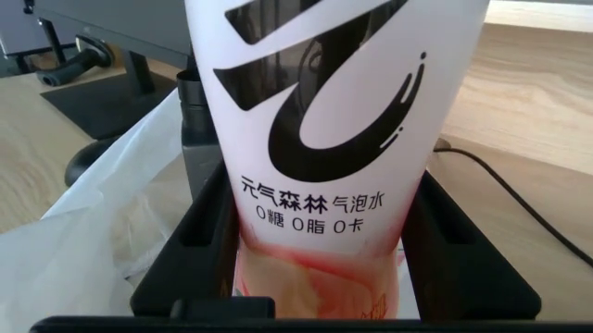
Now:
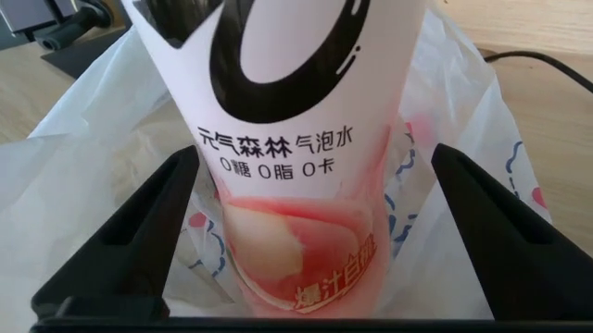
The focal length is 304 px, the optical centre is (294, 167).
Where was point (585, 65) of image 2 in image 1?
[510, 166]
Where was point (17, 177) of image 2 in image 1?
[43, 246]
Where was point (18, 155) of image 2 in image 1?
[46, 227]
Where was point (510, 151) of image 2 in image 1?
hidden
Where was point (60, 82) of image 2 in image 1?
[61, 125]
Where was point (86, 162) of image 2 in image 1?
[96, 228]
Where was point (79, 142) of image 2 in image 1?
[92, 212]
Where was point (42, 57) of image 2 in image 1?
[41, 94]
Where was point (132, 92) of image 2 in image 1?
[142, 167]
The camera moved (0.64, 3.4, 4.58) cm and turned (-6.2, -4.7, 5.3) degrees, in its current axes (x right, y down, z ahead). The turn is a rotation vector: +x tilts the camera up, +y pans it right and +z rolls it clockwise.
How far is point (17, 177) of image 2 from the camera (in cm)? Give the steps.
Match in image 1: (43, 246)
Lens distortion: small
Without the rotation = (43, 246) rotated by (6.2, 4.7, -5.3) degrees = (94, 228)
Parallax in x = 94 − 17 = 77 px
Pixels from centre = 94 − 294 = -200 px
Depth = (focal length × move right − pixels from centre × move ahead) / parallax = (304 × 0.64 − (-200) × 4.58) / 77 = (194.56 − (-916)) / 77 = 1110.56 / 77 = 14.4 cm
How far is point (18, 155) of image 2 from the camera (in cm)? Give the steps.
Match in image 1: (46, 227)
Lens distortion: small
Without the rotation = (46, 227) rotated by (6.2, 4.7, -5.3) degrees = (93, 211)
Parallax in x = 93 − 18 = 75 px
Pixels from centre = 93 − 294 = -201 px
Depth = (focal length × move right − pixels from centre × move ahead) / parallax = (304 × 0.64 − (-201) × 4.58) / 75 = (194.56 − (-920.58)) / 75 = 1115.14 / 75 = 14.9 cm
